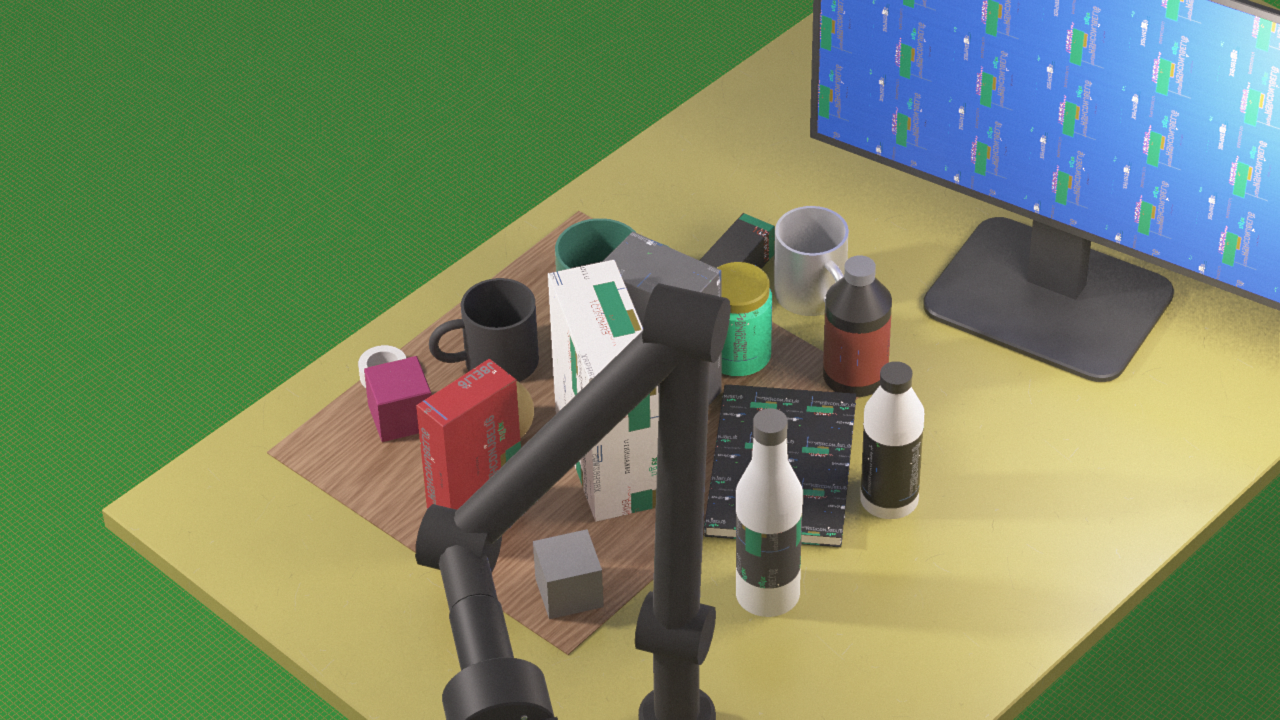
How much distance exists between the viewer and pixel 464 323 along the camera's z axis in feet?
9.877

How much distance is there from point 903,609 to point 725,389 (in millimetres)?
318

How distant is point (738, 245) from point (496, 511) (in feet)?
2.372

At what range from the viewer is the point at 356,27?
491.9 cm

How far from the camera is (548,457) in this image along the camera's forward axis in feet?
8.045

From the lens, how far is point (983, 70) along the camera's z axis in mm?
2957

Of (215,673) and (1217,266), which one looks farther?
(215,673)

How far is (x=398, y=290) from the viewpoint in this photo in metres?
4.479

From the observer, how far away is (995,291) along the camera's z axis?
10.215 ft

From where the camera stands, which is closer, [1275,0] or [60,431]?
[60,431]

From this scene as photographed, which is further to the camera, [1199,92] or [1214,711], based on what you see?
[1214,711]

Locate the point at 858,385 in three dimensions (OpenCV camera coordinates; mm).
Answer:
(216, 25, 3010)

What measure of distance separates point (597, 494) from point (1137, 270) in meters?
0.644

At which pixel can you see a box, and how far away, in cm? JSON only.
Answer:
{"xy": [578, 354], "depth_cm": 280.1}

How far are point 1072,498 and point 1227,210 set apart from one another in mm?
312

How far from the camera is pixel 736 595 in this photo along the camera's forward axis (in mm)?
2841

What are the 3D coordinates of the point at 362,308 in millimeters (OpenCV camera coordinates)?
(-406, -75, 4454)

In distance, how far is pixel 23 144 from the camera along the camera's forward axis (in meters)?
4.730
